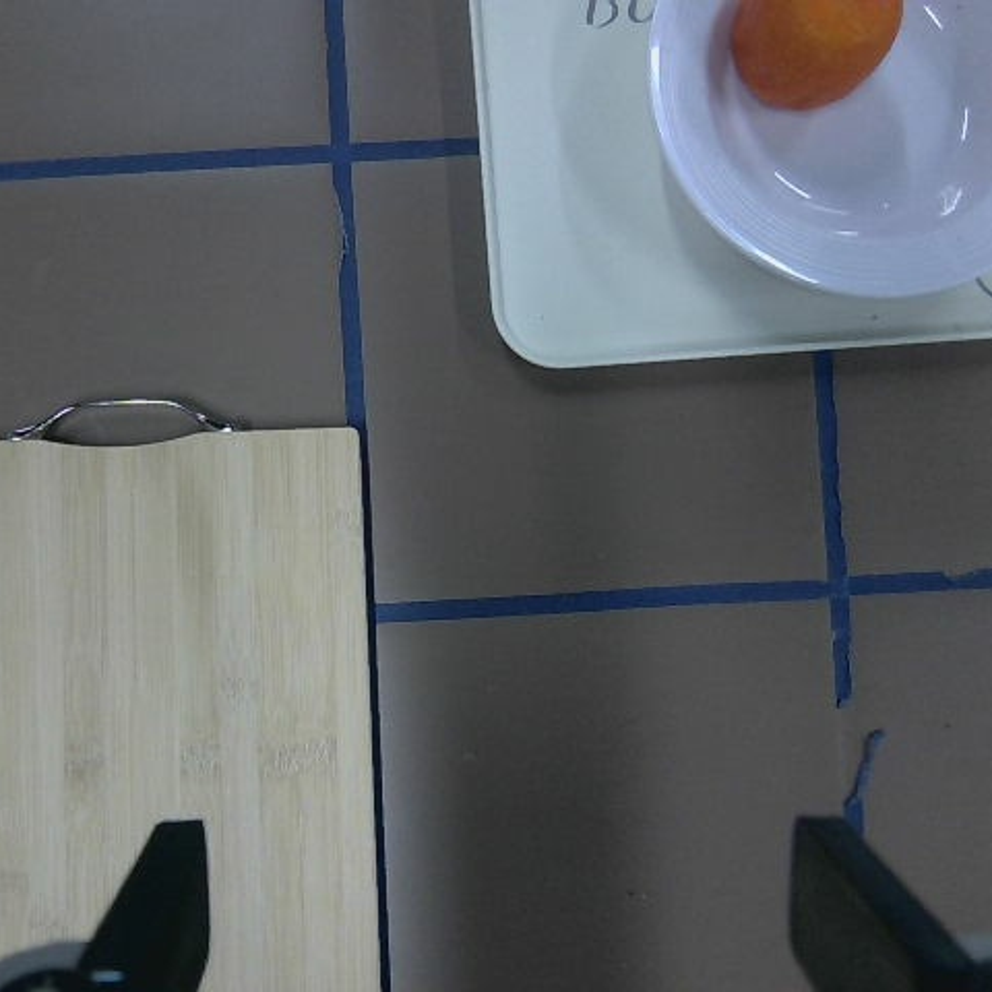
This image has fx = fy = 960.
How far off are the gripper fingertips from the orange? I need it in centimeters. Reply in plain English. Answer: Estimated at 41.7 centimeters.
